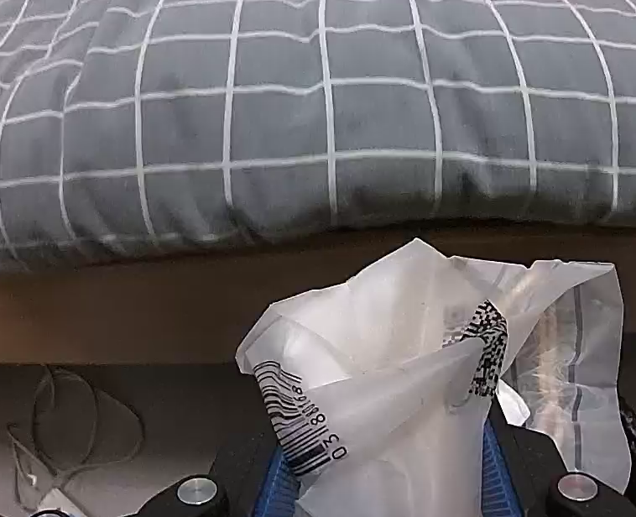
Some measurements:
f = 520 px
**does the camera sit more than 560 mm from the spot at 178,79
a. Yes
b. No**
b

**camera to the spot at 509,436 distance pls
a. 37 mm
b. 88 mm
c. 57 mm**
b

**In three-dimensional space, how far apart are the spot at 178,79 and the spot at 54,207?
a. 186 mm
b. 93 mm**
b

